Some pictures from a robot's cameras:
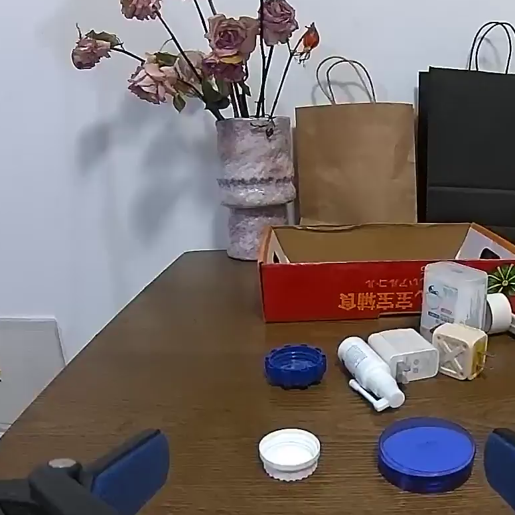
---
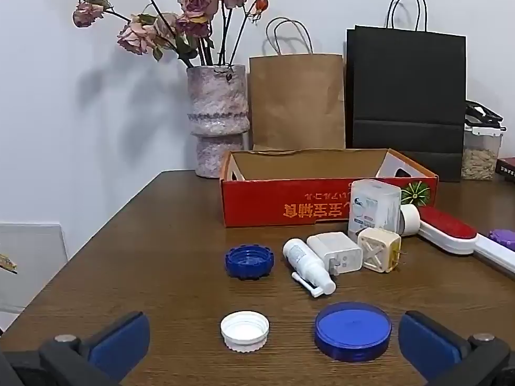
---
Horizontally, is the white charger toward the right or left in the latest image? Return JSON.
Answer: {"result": "right"}
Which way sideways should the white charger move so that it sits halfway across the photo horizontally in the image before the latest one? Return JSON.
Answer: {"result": "left"}
